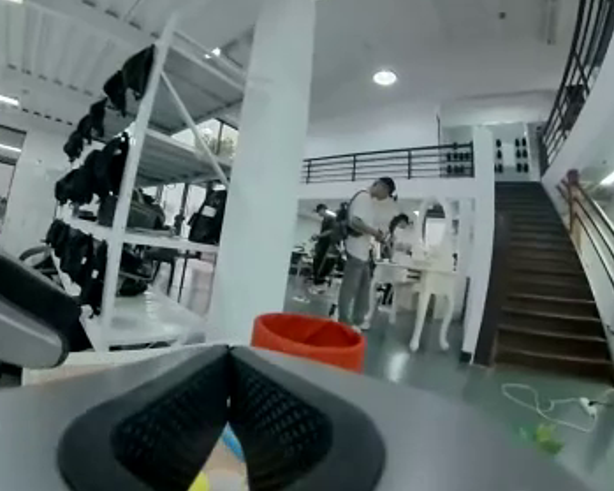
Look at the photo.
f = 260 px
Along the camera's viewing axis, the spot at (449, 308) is 2.59 m out.
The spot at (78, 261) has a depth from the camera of 0.83 m.
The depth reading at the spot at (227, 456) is 0.33 m.
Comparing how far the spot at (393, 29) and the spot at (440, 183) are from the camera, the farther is the spot at (440, 183).
